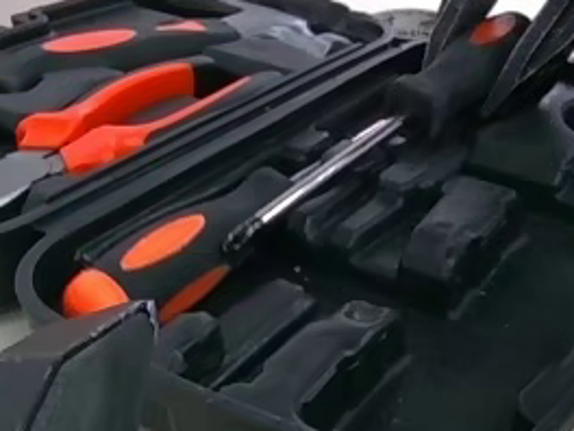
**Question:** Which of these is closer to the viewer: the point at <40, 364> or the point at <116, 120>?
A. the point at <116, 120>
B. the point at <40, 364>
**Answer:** B.

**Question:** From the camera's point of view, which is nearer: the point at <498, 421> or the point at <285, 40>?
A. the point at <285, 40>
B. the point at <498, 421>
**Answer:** B.

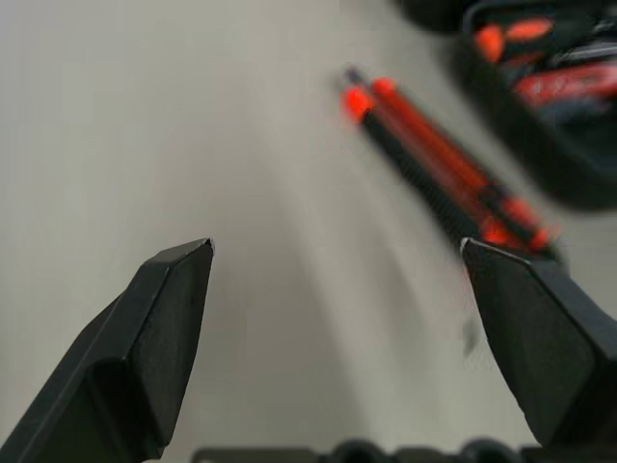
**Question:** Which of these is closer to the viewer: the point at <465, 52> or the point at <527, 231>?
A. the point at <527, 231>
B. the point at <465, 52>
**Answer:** A.

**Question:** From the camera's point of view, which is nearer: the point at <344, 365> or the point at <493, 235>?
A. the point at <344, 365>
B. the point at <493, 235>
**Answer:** A.

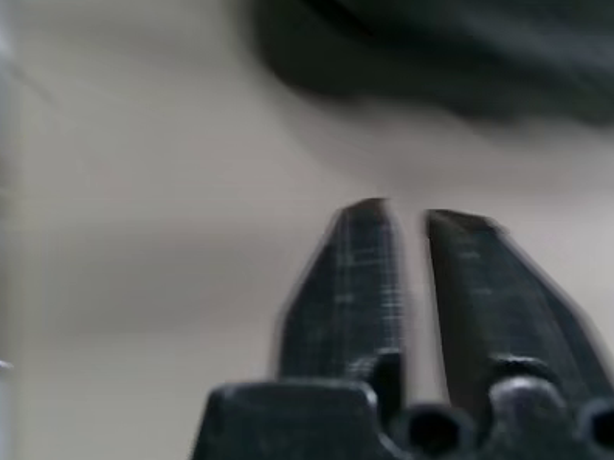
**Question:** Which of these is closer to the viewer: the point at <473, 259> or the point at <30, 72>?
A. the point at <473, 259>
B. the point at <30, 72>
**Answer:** A.

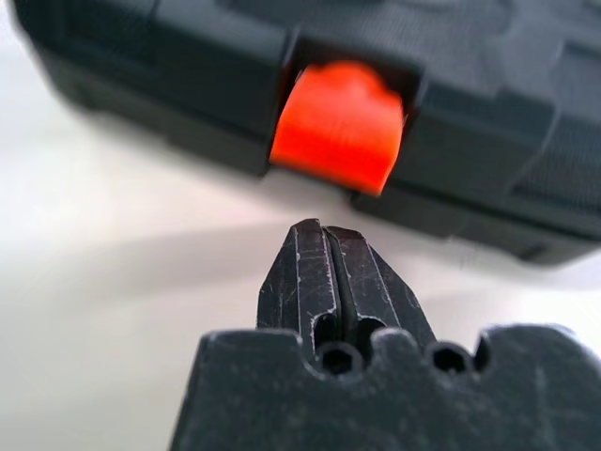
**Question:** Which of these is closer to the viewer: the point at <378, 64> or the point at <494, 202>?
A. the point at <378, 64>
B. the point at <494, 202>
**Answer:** A.

